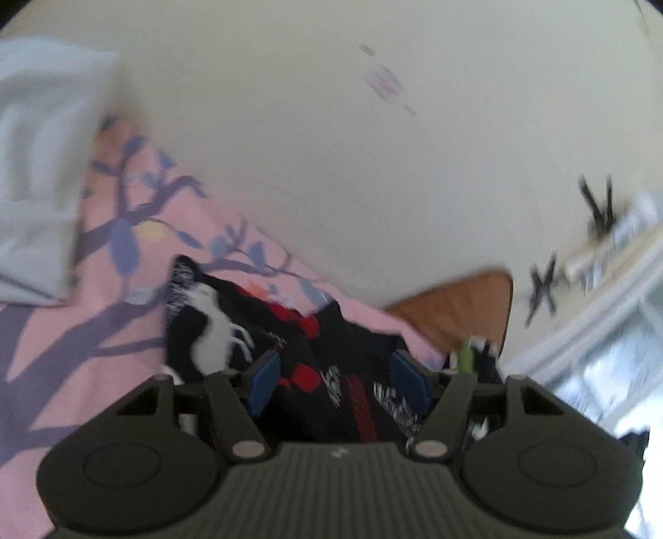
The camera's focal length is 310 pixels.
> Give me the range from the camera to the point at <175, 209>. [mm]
About 246 mm from the camera.
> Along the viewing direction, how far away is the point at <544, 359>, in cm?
66.1 cm or so.
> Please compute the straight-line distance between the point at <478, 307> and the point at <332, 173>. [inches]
Best guess: 14.4 in.
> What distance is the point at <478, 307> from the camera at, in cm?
It's roughly 52.6 cm from the lens.
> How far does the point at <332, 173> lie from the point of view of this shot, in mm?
Depth: 336 mm.
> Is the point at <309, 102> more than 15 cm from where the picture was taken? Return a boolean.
True
